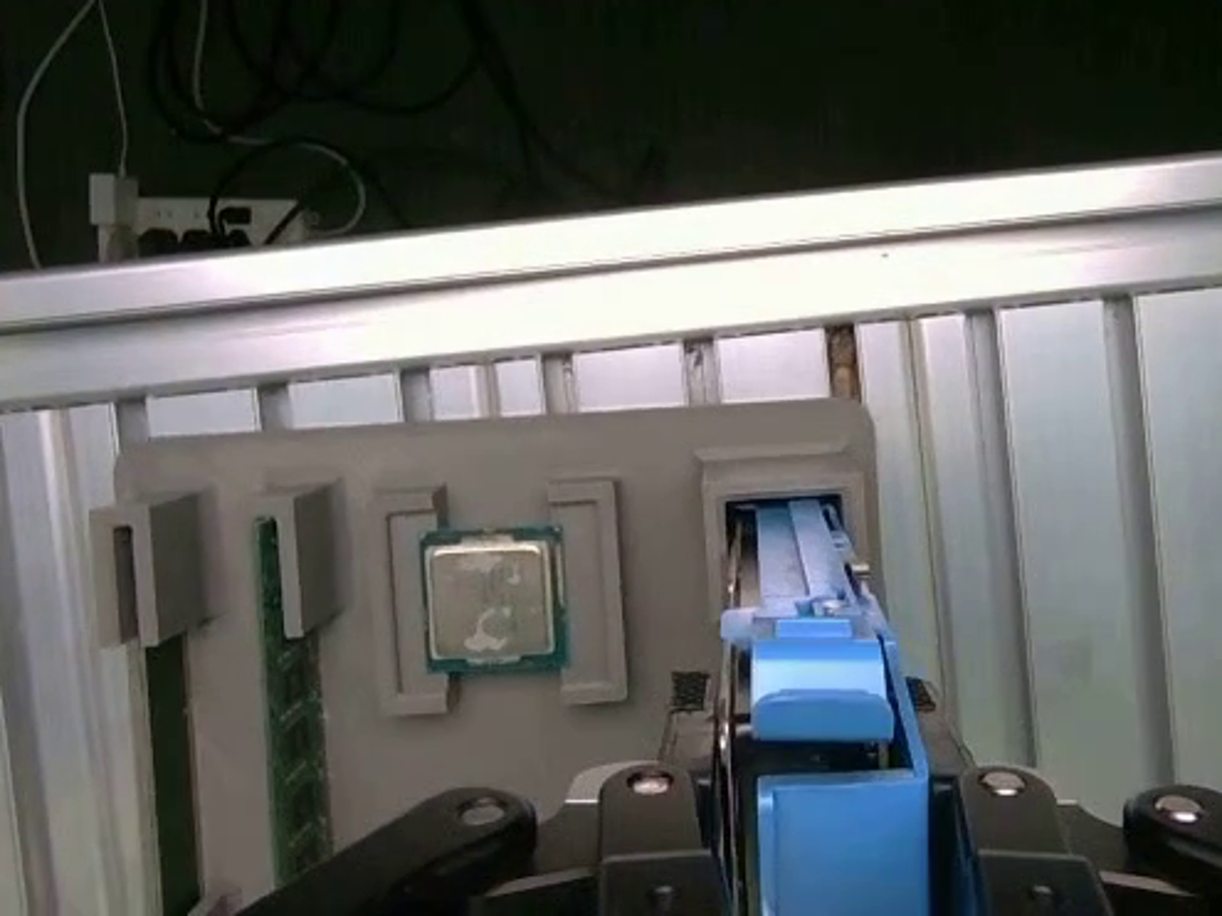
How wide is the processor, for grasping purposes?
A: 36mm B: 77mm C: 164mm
A
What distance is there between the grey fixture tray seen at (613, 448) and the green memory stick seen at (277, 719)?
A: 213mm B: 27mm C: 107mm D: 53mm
C
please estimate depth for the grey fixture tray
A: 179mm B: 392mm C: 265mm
C
